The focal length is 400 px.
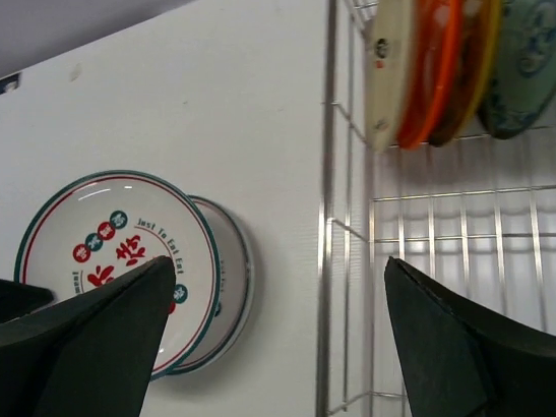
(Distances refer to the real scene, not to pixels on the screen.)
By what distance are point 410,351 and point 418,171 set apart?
0.967 ft

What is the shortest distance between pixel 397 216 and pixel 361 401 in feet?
0.583

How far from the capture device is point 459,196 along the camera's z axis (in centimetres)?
35.8

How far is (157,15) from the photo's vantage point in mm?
646

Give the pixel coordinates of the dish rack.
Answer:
(330, 227)

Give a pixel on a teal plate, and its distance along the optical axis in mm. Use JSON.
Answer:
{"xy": [535, 45], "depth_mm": 284}

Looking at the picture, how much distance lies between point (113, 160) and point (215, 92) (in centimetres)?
18.8

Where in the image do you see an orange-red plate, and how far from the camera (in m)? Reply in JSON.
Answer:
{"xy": [433, 54], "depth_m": 0.263}

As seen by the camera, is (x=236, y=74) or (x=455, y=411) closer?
(x=455, y=411)

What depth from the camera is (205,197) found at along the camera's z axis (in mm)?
500

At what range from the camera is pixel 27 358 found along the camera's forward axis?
0.070 metres

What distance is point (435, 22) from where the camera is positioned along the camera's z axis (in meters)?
0.260

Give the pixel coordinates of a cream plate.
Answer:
(388, 54)

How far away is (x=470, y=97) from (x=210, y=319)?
27.7 centimetres

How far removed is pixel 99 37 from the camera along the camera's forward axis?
0.699 m

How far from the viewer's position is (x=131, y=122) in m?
0.598

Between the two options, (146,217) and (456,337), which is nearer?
(456,337)

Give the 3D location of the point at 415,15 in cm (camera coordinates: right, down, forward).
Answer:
(8.9, -12.5, 25.7)

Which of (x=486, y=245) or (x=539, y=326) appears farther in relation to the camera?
(x=486, y=245)

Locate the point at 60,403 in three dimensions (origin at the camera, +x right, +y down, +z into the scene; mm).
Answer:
(-44, 39, 79)

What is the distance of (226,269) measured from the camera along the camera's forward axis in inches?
16.78
